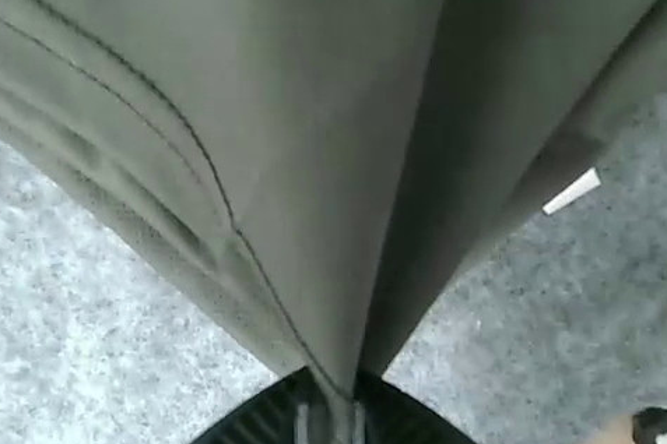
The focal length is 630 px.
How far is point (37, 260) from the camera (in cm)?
15.3
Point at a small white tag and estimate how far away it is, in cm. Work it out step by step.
Pixel: (589, 180)
Opposite edges: (547, 214), (597, 174)
Apparent size = sqrt((597 - 547)**2 + (214 - 174)**2) = 64 px
Physical size ~ 1.4 cm
Depth = focal length * physical size / apparent size = 630 * 1.4 / 64 = 13.8 cm
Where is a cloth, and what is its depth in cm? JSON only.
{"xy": [347, 97], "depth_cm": 12.4}
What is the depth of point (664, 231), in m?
0.151
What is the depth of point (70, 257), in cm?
15.2
